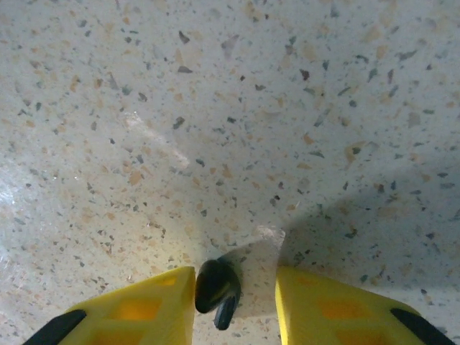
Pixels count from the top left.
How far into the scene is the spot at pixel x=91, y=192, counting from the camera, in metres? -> I'd estimate 0.096 m.
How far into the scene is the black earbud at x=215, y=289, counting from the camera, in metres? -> I'd estimate 0.086 m.
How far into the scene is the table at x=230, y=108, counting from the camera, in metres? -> I'd estimate 0.074 m.
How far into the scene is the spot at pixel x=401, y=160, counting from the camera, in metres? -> I'd estimate 0.070 m.
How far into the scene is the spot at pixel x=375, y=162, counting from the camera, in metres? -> I'd estimate 0.072 m.
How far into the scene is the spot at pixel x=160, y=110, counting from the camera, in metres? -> I'd estimate 0.078 m.
